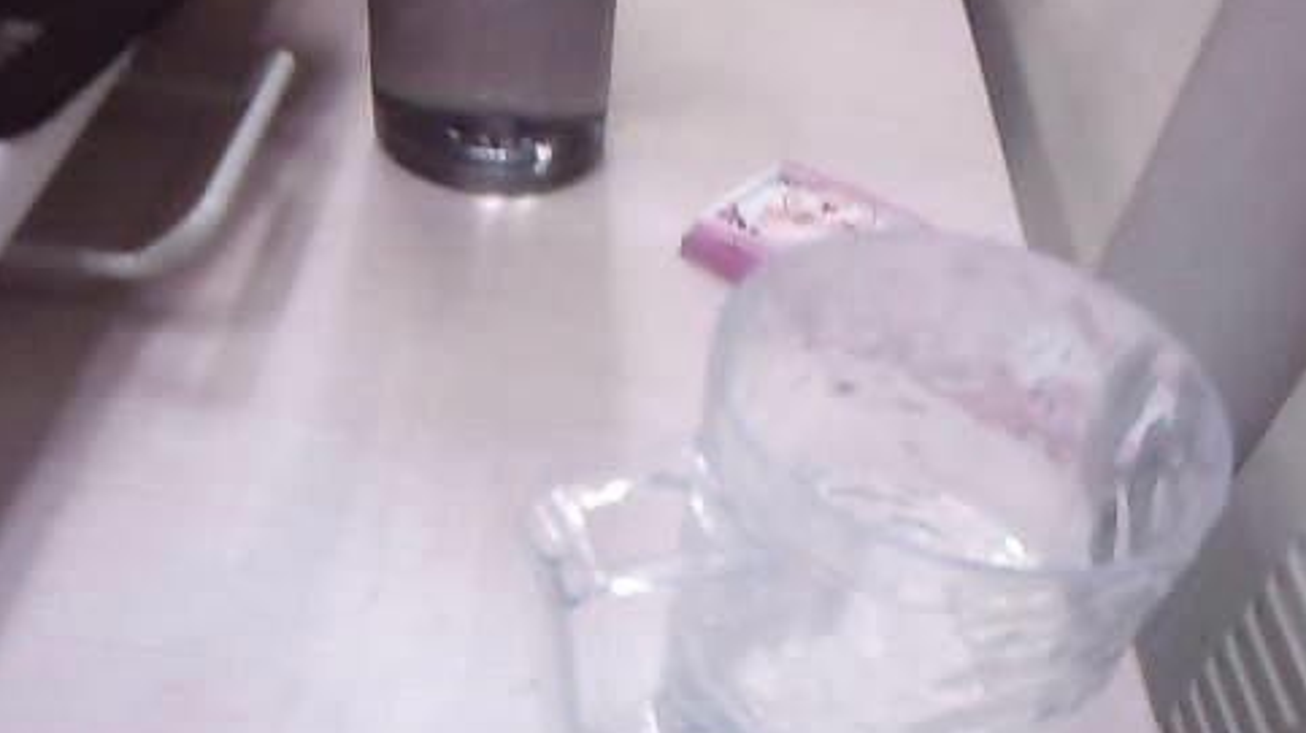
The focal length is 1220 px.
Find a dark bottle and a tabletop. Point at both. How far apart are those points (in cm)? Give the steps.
Dark bottle: at (493, 17), depth ≈ 33.3 cm
Tabletop: at (306, 669), depth ≈ 24.4 cm
Gap across the image ≈ 16.6 cm
Depth gap = 33.3 − 24.4 = 8.9 cm
Straight-line distance = √(gap across the image² + depth gap²) = √(16.6² + 8.9²) = 18.8 cm
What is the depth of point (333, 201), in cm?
35.3
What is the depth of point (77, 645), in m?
0.241
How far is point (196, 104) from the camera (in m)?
0.373
